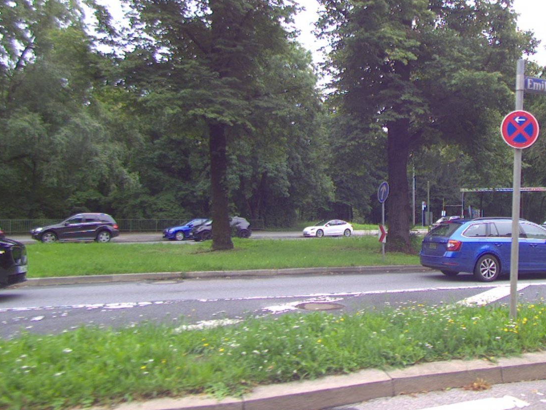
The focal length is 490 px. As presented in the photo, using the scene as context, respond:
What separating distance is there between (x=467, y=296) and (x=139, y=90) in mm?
12551

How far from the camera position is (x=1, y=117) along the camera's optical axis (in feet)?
129

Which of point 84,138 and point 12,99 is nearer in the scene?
point 84,138

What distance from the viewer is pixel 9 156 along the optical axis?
40.2 m

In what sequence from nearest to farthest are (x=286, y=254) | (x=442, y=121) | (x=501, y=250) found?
1. (x=501, y=250)
2. (x=286, y=254)
3. (x=442, y=121)

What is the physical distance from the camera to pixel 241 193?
47.5 m

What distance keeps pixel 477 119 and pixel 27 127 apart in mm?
29554

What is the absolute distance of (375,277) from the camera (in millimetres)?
11088

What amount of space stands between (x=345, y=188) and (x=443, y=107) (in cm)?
6024

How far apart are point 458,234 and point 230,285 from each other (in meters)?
5.16

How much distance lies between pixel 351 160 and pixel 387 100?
9.62 ft

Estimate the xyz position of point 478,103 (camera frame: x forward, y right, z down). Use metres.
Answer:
(16.03, 7.08, -3.37)

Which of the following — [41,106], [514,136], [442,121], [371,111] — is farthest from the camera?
[41,106]

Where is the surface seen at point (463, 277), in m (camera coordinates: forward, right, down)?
(10.52, 4.29, 1.57)

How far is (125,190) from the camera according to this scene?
1804 inches

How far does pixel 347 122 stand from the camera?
1648 centimetres

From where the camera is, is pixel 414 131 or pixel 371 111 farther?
pixel 414 131

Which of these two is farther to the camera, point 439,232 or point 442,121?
point 442,121

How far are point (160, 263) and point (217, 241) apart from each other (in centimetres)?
593

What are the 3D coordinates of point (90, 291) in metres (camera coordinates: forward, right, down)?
(9.47, -3.24, 1.51)

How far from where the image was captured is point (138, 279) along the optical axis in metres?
11.2

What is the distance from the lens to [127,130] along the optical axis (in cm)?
4278

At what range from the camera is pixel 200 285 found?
397 inches
